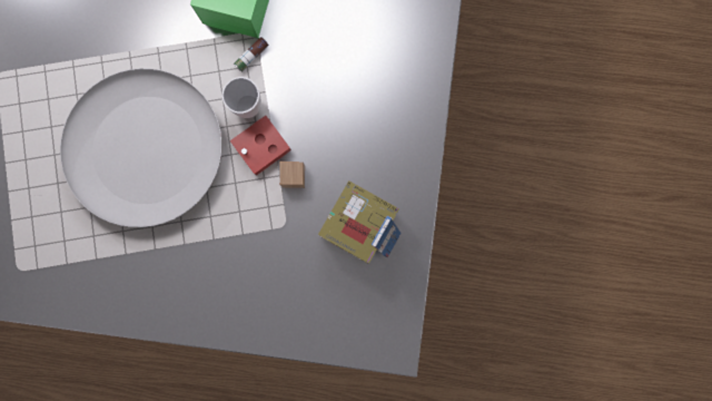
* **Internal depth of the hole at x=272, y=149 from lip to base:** 0.9 cm
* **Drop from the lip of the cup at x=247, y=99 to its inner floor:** 7.0 cm
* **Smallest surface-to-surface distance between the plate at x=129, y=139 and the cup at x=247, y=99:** 2.8 cm
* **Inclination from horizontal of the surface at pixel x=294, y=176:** 0 degrees
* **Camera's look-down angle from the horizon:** 84 degrees
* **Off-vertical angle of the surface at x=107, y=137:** 90 degrees
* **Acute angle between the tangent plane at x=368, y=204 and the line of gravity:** 90 degrees
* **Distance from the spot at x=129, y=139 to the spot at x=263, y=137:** 23.8 cm
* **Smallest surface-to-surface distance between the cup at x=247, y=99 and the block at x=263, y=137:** 1.1 cm
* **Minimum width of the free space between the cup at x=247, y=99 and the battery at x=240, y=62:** 3.9 cm
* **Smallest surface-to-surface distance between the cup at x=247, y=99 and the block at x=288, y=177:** 9.3 cm
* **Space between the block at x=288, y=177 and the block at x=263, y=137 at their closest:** 1.2 cm
